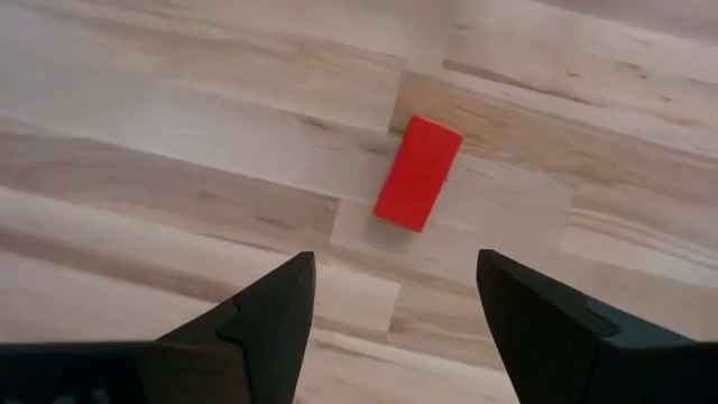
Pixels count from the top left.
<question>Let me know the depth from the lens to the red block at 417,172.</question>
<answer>20.5 cm</answer>
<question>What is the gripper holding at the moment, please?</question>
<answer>Nothing, it's empty</answer>
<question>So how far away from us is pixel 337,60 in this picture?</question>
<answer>21.3 cm</answer>
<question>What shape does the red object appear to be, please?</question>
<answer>Rectangular</answer>
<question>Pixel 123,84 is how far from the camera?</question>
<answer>21.8 cm</answer>
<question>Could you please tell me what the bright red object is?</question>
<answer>A red block</answer>
